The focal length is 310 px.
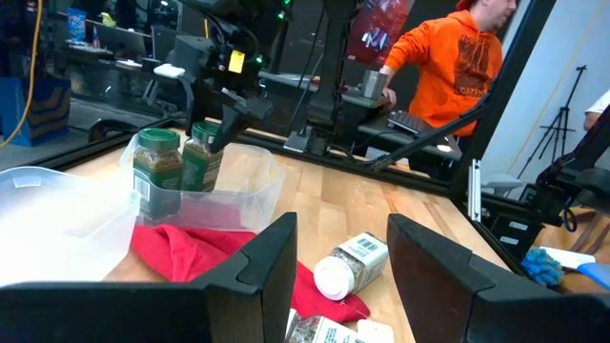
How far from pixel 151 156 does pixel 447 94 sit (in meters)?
1.479

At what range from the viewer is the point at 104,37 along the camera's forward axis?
268.0 cm

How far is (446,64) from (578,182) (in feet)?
2.948

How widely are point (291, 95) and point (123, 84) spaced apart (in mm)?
2801

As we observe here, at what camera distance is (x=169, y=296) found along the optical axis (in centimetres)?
3.5

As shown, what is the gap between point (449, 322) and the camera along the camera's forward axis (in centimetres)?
6.6

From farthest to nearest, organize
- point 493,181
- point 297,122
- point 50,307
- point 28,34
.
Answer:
point 28,34, point 493,181, point 297,122, point 50,307

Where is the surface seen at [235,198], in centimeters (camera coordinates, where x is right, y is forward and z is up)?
(-9.1, 39.3, -3.0)

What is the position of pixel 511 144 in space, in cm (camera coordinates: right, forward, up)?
(211.8, 318.1, 31.8)

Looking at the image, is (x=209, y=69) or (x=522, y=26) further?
(x=522, y=26)

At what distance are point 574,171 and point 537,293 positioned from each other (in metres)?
0.893

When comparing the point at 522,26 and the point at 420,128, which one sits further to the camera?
the point at 420,128

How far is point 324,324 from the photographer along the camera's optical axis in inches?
9.66

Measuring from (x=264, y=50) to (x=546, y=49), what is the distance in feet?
11.502

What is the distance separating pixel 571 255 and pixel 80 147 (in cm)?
138.8

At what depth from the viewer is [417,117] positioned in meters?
1.320

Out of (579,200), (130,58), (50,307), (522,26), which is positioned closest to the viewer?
(50,307)

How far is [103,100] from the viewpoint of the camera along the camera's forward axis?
3.286 metres

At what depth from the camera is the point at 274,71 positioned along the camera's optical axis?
3.866ft

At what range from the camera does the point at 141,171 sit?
1.170 feet

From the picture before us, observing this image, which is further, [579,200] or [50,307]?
[579,200]

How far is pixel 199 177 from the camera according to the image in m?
0.430

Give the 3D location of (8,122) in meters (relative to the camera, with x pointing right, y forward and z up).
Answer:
(-2.264, 2.311, 0.397)
